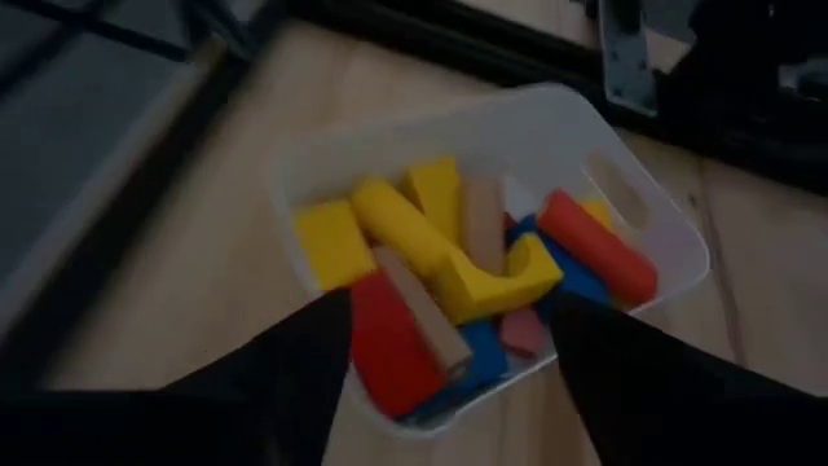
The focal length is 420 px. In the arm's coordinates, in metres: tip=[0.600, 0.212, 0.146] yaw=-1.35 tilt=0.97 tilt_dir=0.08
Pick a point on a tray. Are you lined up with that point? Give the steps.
Tray: at (621, 194)
Going straight down, the gripper lands at: (404, 388)
Error right in the picture ≈ 0.131 m
Error up in the picture ≈ 0.119 m
Picture right, in the arm's axes = (cos(yaw), sin(yaw)) = (cos(-1.35), sin(-1.35)) = (0.219, -0.976)
Picture up, in the arm's axes = (-sin(yaw), cos(yaw)) = (0.976, 0.219)
Move = error right × picture right + error up × picture up = 0.131 × (0.219, -0.976) + 0.119 × (0.976, 0.219) = (0.145, -0.102) m
Target = tip + move = (0.600, 0.212) + (0.145, -0.102) = (0.745, 0.110) m
Distance to move = √(0.145² + (-0.102)²) = 0.177 m
Lined up (within 0.02 m)? 0.177 ≥ 0.02, so no
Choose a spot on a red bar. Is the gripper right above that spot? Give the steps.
Red bar: at (390, 342)
Going straight down, the gripper lands at: (404, 388)
Error right in the picture ≈ -0.006 m
Error up in the picture ≈ 0.018 m
Picture right, in the arm's axes = (cos(yaw), sin(yaw)) = (cos(-1.35), sin(-1.35)) = (0.219, -0.976)
Picture up, in the arm's axes = (-sin(yaw), cos(yaw)) = (0.976, 0.219)
Move = error right × picture right + error up × picture up = -0.006 × (0.219, -0.976) + 0.018 × (0.976, 0.219) = (0.016, 0.010) m
Target = tip + move = (0.600, 0.212) + (0.016, 0.010) = (0.616, 0.222) m
Distance to move = √(0.016² + 0.010²) = 0.019 m
Lined up (within 0.02 m)? 0.019 < 0.02, so yes
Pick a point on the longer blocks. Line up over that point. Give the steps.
Longer blocks: at (440, 260)
Going straight down, the gripper lands at: (404, 388)
Error right in the picture ≈ 0.016 m
Error up in the picture ≈ 0.059 m
Picture right, in the arm's axes = (cos(yaw), sin(yaw)) = (cos(-1.35), sin(-1.35)) = (0.219, -0.976)
Picture up, in the arm's axes = (-sin(yaw), cos(yaw)) = (0.976, 0.219)
Move = error right × picture right + error up × picture up = 0.016 × (0.219, -0.976) + 0.059 × (0.976, 0.219) = (0.061, -0.003) m
Target = tip + move = (0.600, 0.212) + (0.061, -0.003) = (0.661, 0.209) m
Distance to move = √(0.061² + (-0.003)²) = 0.061 m
Lined up already (within 0.02 m)? 0.061 ≥ 0.02, so no
